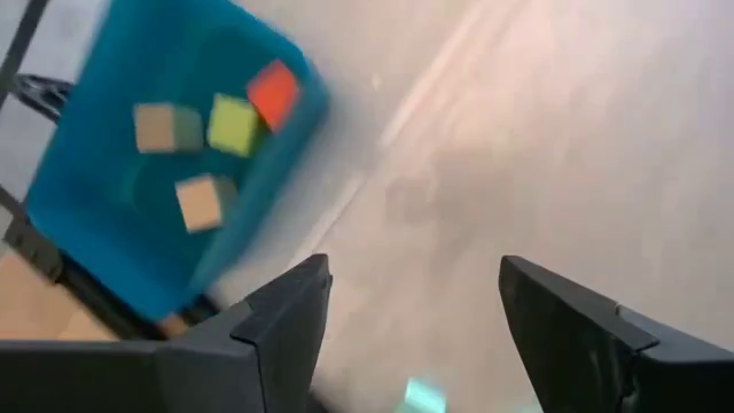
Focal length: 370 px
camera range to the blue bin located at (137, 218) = 28.9 centimeters
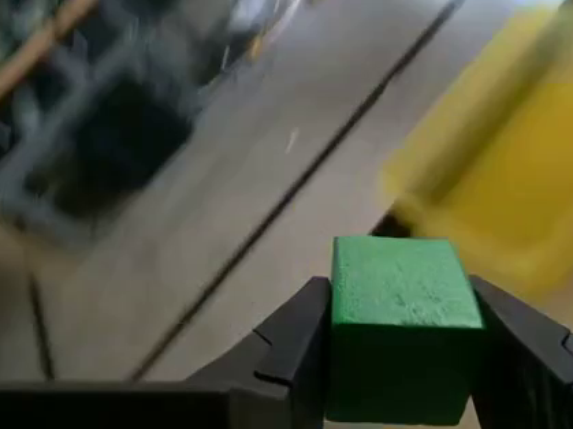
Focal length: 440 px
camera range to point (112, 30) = 265.6 centimeters
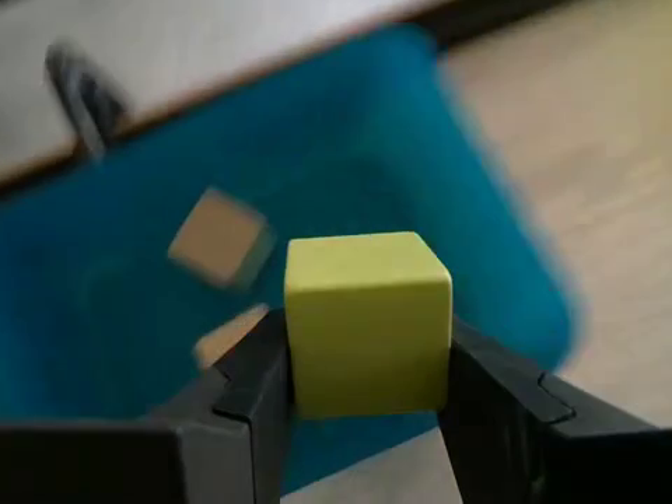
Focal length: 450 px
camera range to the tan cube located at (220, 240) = 17.9 centimeters
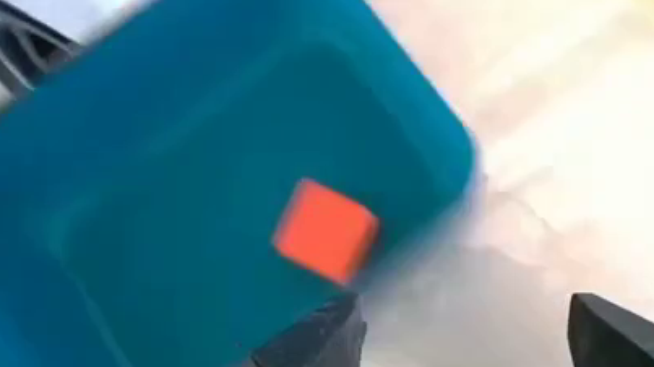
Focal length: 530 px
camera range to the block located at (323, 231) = 21.1 centimeters
